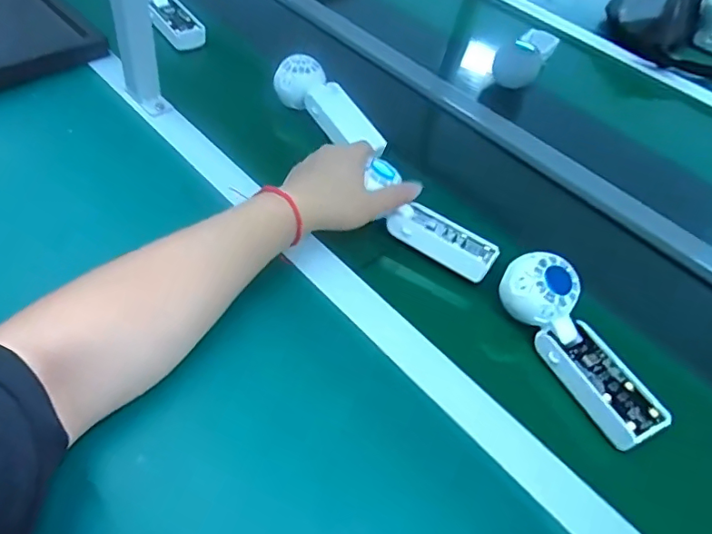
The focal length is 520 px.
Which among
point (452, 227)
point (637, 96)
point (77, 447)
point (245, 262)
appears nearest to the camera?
point (77, 447)

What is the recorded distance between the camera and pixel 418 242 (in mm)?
522

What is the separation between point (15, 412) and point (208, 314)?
0.555 feet

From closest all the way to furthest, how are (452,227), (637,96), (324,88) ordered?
(452,227) → (324,88) → (637,96)

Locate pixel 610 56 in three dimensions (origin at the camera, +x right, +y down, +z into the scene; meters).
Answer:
(0.412, -0.343, 0.894)

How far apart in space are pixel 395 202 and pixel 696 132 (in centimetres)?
64.8

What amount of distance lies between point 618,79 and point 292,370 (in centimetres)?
78.6

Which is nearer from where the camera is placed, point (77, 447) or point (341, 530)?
point (77, 447)

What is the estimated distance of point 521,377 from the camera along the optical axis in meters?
0.509

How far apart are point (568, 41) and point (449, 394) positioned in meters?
0.718

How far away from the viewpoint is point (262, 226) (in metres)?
0.430

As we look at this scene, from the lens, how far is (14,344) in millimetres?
309

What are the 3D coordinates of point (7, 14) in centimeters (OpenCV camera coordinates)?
(-48.6, -35.4, 68.8)

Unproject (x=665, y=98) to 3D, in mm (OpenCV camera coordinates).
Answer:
(496, -272, 893)

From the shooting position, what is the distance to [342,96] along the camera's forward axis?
2.047 ft

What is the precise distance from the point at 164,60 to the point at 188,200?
0.243 metres

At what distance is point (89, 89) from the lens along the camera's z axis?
0.588 m

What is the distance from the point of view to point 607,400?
0.436 meters

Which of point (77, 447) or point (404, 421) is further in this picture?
point (404, 421)

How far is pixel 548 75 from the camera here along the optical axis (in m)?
0.933

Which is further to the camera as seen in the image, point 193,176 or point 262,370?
point 193,176

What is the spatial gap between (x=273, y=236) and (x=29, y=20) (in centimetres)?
56.2

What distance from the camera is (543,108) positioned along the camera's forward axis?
3.157ft
